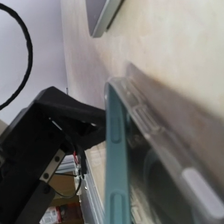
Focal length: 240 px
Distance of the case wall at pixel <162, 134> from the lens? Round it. 9 cm
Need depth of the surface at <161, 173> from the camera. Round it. 11 cm
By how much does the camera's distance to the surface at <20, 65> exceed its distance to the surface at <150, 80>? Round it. 55 cm
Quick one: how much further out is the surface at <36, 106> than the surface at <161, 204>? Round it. 9 cm
